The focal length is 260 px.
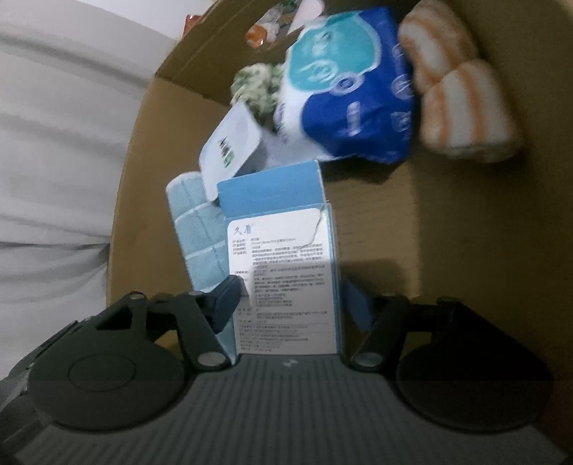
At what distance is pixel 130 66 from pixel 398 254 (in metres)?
1.498

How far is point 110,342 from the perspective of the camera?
0.053 meters

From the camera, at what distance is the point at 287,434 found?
3.5 cm

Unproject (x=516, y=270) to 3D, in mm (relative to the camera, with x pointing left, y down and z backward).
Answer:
(-117, 25, -99)

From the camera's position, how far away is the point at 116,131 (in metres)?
1.052

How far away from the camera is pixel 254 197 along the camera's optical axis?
0.145m

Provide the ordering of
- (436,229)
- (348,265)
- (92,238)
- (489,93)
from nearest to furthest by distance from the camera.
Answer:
(489,93)
(436,229)
(348,265)
(92,238)

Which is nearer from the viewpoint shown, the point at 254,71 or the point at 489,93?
the point at 489,93

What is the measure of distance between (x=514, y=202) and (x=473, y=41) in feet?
0.310

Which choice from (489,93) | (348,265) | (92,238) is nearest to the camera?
(489,93)

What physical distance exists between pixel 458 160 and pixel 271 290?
0.129 meters

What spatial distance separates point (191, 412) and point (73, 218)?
47.77 inches

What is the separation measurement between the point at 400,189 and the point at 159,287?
189mm

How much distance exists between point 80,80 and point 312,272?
1.491 m

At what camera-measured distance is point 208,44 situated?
0.626 feet

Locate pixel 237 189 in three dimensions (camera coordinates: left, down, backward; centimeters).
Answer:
(2.9, -1.9, -14.8)

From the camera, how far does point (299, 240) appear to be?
0.134 metres

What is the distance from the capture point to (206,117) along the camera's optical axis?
246mm

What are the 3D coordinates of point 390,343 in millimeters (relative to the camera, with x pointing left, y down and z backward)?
(-27, 32, -63)

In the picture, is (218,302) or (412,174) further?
(412,174)

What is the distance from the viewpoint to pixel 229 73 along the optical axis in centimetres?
22.3

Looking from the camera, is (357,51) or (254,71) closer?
(357,51)

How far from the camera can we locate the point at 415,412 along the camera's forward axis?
37mm
